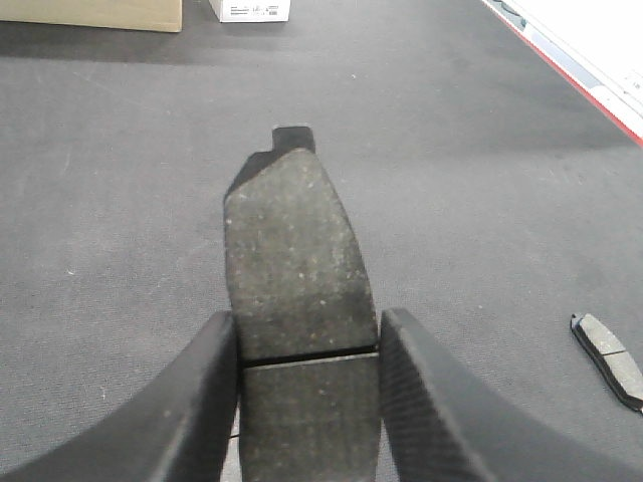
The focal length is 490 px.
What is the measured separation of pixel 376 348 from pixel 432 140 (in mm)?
701

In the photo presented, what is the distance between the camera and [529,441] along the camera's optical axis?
70mm

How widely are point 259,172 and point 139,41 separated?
2.774ft

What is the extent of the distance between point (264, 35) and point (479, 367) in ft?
2.395

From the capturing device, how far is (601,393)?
49.4cm

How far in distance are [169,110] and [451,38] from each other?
664 millimetres

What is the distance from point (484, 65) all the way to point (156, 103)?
656mm

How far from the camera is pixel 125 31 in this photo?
0.888 meters

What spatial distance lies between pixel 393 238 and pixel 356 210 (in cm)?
6.2

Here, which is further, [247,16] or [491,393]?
[247,16]

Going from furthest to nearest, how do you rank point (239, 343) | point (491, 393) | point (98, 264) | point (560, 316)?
point (560, 316) → point (98, 264) → point (239, 343) → point (491, 393)

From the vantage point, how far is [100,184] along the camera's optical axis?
0.603 meters

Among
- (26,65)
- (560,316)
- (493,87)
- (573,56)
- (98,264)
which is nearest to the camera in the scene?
(98,264)

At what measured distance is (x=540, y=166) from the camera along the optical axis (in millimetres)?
772

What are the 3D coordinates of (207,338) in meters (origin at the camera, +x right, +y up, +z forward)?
(-0.022, -0.026, 0.109)

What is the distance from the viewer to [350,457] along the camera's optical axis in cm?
12.1

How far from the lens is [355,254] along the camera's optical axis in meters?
0.124

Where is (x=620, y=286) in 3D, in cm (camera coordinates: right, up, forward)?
(37.6, -8.1, 60.5)

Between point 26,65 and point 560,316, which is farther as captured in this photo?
point 26,65

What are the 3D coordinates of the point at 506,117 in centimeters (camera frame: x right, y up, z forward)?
(34.2, 17.8, 86.8)

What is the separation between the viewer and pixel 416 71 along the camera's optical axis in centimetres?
94.4

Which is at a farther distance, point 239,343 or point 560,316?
point 560,316

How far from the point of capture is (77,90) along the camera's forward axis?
2.419ft
